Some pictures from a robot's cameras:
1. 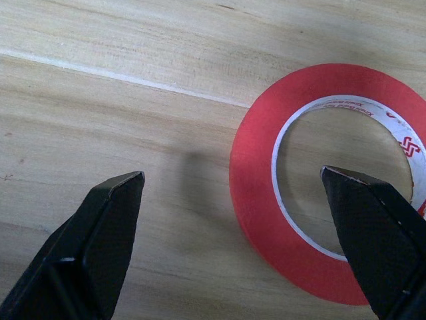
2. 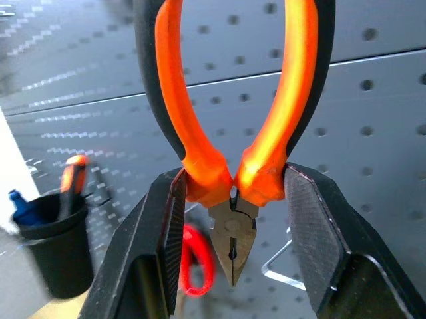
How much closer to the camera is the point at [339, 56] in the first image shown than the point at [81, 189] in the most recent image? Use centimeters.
20.2cm
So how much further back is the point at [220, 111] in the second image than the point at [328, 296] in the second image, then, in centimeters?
about 14.5cm
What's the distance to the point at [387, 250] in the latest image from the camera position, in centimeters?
about 6.0cm
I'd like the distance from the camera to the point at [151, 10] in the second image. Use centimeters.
about 6.1cm
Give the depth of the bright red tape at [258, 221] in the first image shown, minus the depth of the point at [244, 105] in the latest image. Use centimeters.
-8.0cm
